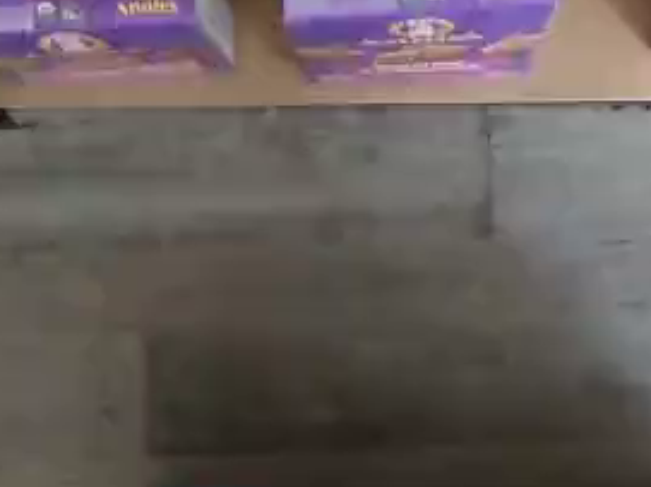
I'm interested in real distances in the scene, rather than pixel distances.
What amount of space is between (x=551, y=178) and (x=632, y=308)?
107 millimetres

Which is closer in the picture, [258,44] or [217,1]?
[217,1]

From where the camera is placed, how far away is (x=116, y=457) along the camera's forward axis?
1.025 m

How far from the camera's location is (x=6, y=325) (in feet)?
3.389

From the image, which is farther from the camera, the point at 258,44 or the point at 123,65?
the point at 258,44

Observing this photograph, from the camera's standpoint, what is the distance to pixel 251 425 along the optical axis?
40.14 inches

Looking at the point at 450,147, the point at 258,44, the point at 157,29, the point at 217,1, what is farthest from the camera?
the point at 450,147

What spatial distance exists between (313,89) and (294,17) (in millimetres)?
207

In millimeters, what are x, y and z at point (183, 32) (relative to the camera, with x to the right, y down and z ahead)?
(-75, -112, 777)

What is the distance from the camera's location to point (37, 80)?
951 mm

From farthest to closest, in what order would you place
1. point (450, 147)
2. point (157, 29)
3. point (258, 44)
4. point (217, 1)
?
point (450, 147)
point (258, 44)
point (217, 1)
point (157, 29)

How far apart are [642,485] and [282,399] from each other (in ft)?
0.853

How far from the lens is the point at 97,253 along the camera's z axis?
103.1 centimetres

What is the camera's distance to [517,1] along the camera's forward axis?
0.733 meters

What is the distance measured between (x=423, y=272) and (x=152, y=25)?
0.333m

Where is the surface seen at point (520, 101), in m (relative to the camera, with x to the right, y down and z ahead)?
(0.128, -0.093, 0.950)

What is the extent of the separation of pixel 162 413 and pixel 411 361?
0.594ft

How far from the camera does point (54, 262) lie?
1033 millimetres

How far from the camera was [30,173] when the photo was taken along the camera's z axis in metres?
1.036

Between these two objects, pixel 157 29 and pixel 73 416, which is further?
pixel 73 416

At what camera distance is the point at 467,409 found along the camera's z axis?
101.0 cm

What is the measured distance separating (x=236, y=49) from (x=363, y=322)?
21.2 cm

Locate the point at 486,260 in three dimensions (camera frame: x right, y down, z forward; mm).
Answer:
(113, 12, 1014)
